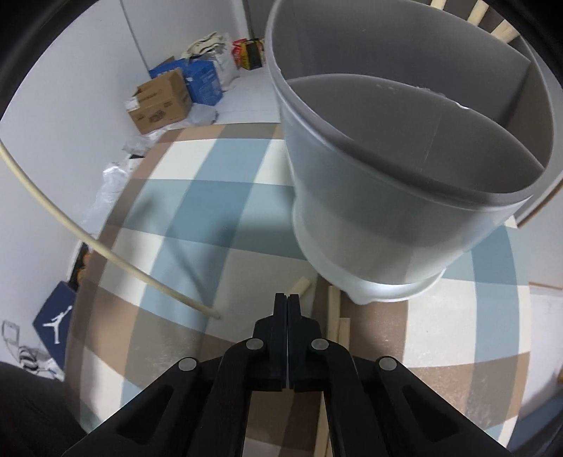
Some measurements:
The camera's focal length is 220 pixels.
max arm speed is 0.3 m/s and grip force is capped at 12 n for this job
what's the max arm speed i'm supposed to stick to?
the max arm speed is 0.3 m/s.

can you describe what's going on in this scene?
a black gripper is reaching over a table covered with a checkered cloth, with a big grey container on the right and some thin wooden sticks around it. in the background there are a few boxes and some plastic bags near a white wall.

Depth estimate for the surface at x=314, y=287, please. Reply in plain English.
It's roughly 135 mm from the lens.

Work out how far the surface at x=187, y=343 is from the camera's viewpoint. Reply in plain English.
That's 123 mm.

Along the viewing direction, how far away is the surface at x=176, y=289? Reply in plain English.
Looks like 141 mm.

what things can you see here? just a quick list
a grey divided container, thin wooden sticks, a checkered cloth, a cardboard box, a blue box, plastic bags and a dark blue item with a white jumping figure logo.

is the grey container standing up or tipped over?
standing upright

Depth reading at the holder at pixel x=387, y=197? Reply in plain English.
About 47 mm from the camera.

